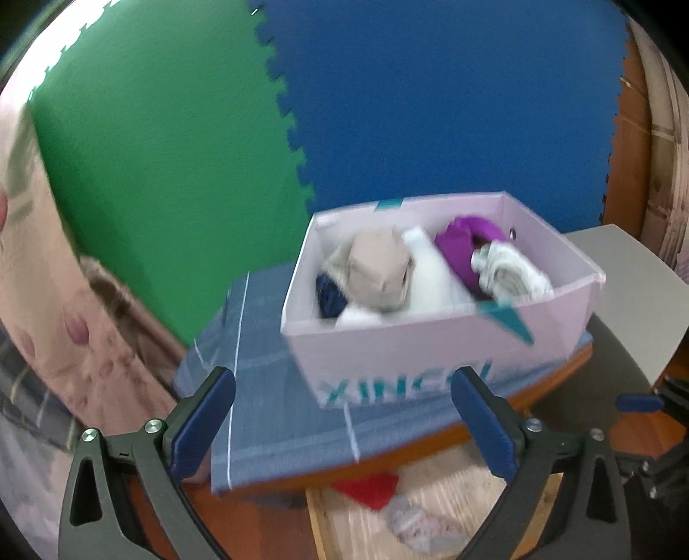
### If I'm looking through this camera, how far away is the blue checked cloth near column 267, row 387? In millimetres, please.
279 millimetres from the camera.

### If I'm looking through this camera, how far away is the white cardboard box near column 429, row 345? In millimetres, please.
187 millimetres from the camera.

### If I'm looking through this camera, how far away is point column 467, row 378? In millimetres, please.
93 millimetres from the camera.

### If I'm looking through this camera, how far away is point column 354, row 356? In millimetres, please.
196 millimetres from the camera.

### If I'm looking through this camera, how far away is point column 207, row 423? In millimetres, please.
76 millimetres from the camera.

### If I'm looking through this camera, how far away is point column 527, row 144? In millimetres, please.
439 millimetres from the camera.

